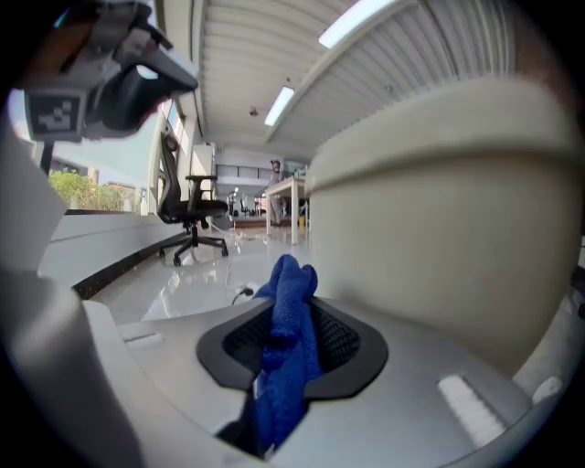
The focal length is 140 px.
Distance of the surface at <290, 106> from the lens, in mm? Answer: 2334 millimeters
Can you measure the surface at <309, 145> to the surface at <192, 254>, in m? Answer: 4.882 meters
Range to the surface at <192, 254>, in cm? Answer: 105.6 centimeters
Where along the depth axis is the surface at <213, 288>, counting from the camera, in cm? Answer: 57.1 centimeters
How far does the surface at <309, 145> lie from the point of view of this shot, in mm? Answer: 4449 millimeters
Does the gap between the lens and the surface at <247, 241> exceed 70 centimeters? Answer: yes
